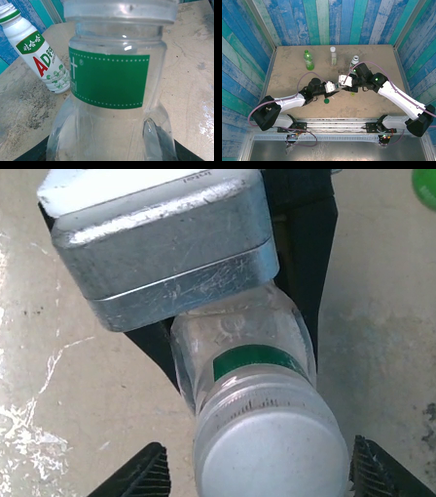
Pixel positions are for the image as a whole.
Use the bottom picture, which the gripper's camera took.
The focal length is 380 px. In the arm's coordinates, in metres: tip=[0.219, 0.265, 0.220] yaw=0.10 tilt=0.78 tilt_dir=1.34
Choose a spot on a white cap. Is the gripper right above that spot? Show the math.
White cap: at (273, 465)
Going straight down, the gripper lands at: (260, 460)
Error right in the image ≈ 0.002 m
Error up in the image ≈ 0.000 m
Image right, in the arm's axes = (cos(yaw), sin(yaw)) = (cos(0.10), sin(0.10)) = (0.995, 0.100)
Image up, in the arm's axes = (-sin(yaw), cos(yaw)) = (-0.100, 0.995)
Move = error right * image right + error up * image up = 0.002 * (0.995, 0.100) + 0.000 * (-0.100, 0.995) = (0.002, 0.000) m
New position = tip + move = (0.219, 0.265) + (0.002, 0.000) = (0.221, 0.265) m
Distance to move = sqrt(0.002^2 + 0.000^2) = 0.002 m
Lined up (within 0.02 m)? 0.002 < 0.02, so yes
